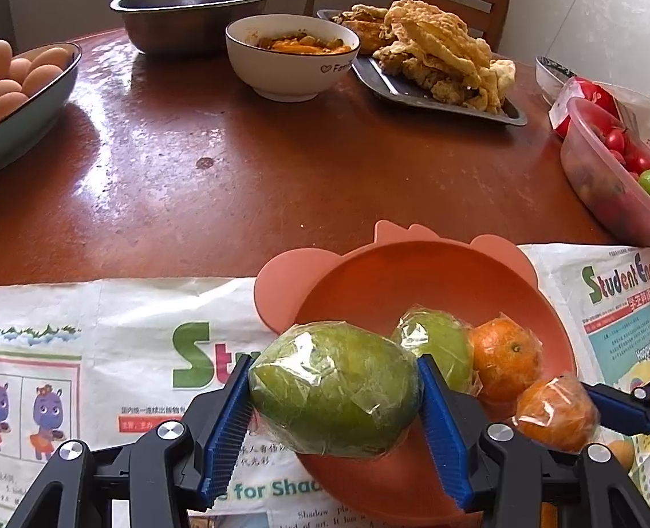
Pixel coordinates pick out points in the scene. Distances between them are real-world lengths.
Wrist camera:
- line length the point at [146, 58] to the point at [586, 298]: 0.473 m
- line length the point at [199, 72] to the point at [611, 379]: 0.434 m
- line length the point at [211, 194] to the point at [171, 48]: 0.204 m
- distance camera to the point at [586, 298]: 0.211 m
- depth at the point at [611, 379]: 0.177 m
